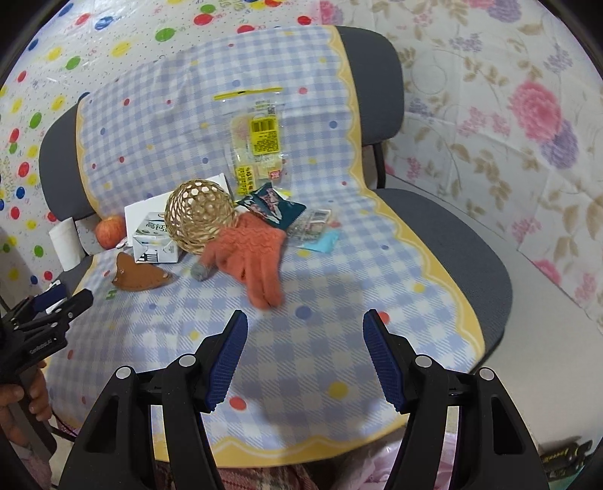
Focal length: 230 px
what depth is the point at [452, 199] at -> 0.438 m
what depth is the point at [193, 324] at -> 0.200 m
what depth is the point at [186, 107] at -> 0.310 m
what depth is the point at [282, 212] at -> 0.287 m
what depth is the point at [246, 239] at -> 0.237 m
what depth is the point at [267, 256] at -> 0.236 m
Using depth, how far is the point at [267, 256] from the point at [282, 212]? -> 0.076 m
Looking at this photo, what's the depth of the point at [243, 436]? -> 0.152 m
